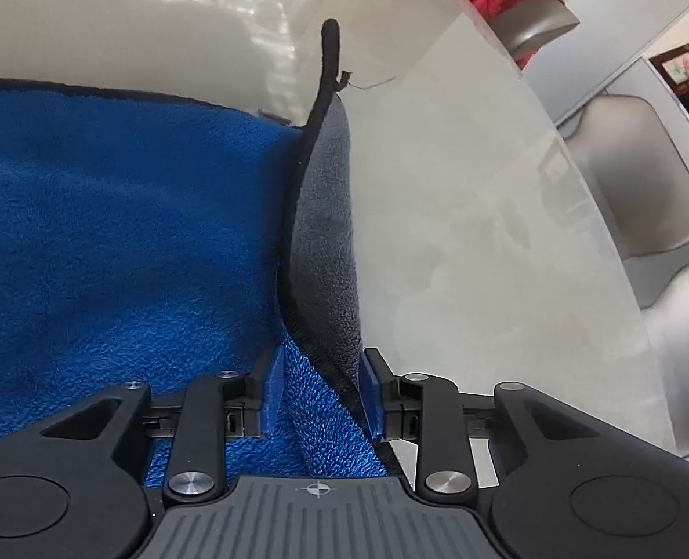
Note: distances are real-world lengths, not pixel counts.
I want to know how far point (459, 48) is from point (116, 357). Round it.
0.54 meters
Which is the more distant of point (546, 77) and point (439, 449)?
point (546, 77)
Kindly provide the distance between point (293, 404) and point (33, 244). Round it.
0.12 meters
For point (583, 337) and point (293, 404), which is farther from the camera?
point (583, 337)
